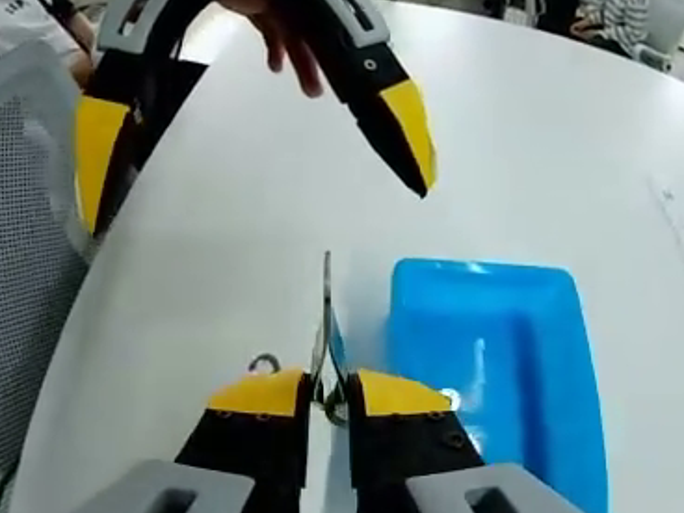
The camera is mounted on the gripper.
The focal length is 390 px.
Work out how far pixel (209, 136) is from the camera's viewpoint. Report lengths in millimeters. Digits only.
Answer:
359
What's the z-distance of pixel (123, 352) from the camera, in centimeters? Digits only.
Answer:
22.9
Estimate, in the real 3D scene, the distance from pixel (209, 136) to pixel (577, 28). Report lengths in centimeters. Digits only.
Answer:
233.3
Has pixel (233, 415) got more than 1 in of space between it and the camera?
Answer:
yes
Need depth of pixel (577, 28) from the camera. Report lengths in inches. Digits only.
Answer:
67.0
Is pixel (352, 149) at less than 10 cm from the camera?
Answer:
no
